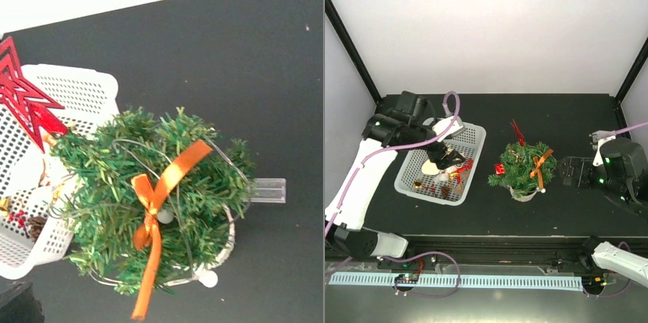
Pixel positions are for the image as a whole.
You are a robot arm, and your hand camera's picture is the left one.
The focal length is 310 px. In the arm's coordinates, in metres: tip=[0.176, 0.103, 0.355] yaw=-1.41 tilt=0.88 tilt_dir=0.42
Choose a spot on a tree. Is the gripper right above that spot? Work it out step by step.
Tree: at (108, 170)
Where the gripper would land: (263, 311)
Error right in the picture ~ -0.079 m
Error up in the picture ~ 0.091 m
Picture right, in the arm's axes = (cos(yaw), sin(yaw)) = (cos(-1.41), sin(-1.41)) = (0.160, -0.987)
Picture up, in the arm's axes = (-sin(yaw), cos(yaw)) = (0.987, 0.160)
Move = error right * picture right + error up * picture up = -0.079 * (0.160, -0.987) + 0.091 * (0.987, 0.160) = (0.077, 0.093) m
Goal = tip + move = (0.176, 0.103) + (0.077, 0.093) = (0.253, 0.196) m
Length of the move = sqrt(0.077**2 + 0.093**2) = 0.121 m
Lined up (within 0.02 m)? 0.121 >= 0.02, so no
